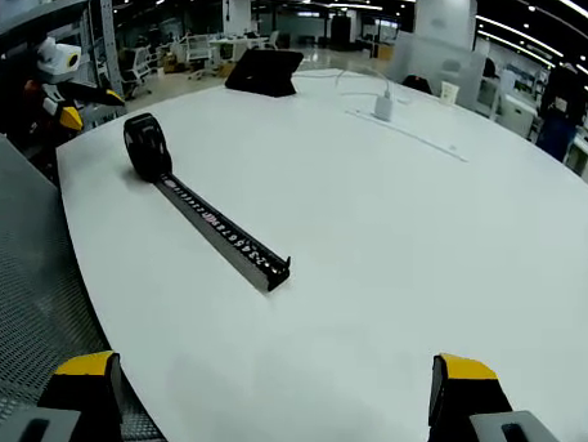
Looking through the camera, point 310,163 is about 38 centimetres away.
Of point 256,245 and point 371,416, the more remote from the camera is point 256,245.
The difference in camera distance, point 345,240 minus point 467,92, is -62 centimetres.
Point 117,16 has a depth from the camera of 319 centimetres.
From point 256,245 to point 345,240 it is 9 centimetres.
